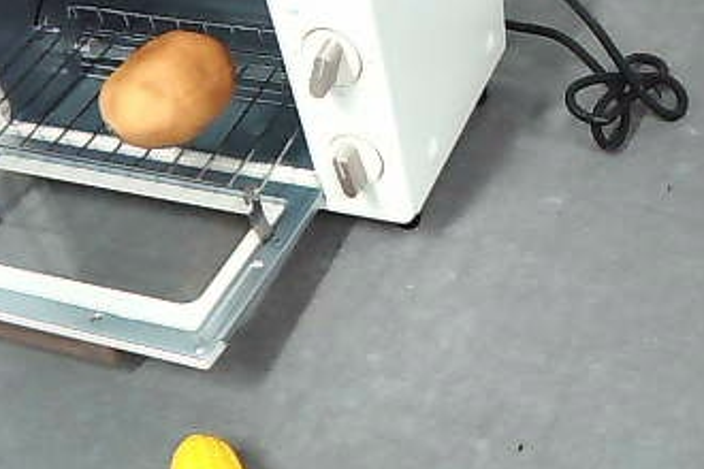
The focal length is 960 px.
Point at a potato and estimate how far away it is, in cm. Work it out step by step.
Location: (171, 86)
Opposite edges: (121, 138), (217, 41)
Size in the image = √((217 - 121)² + (138 - 41)²) = 136 px
True size ≈ 8.7 cm
Depth = focal length · true size / size in the image = 960 · 8.7 / 136 = 61.4 cm
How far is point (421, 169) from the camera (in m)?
0.643
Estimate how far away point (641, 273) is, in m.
0.639
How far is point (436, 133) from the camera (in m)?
0.656
